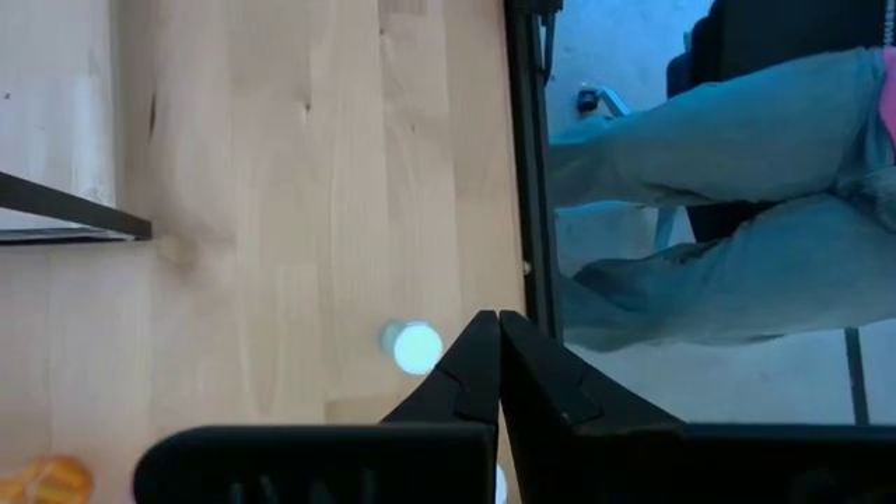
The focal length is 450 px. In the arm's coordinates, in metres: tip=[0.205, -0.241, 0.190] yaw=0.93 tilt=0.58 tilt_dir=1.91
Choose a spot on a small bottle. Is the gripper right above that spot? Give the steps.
Small bottle: pixel (409, 338)
Spot straight below the gripper: (364, 322)
Gap right in the image ≈ 0.015 m
Gap up in the image ≈ -0.006 m
Image right, in the arm's axes = (cos(yaw), sin(yaw)) = (cos(0.93), sin(0.93)) = (0.598, 0.802)
Image up, in the arm's axes = (-sin(yaw), cos(yaw)) = (-0.802, 0.598)
Move = gap right × image right + gap up × image up = 0.015 × (0.598, 0.802) + (-0.006) × (-0.802, 0.598) = (0.014, 0.008) m
New position = tip + move = (0.205, -0.241) + (0.014, 0.008) = (0.219, -0.233) m
Length of the move = √(0.014² + 0.008²) = 0.016 m
Lined up (within 0.02 m)? 0.016 < 0.02, so yes
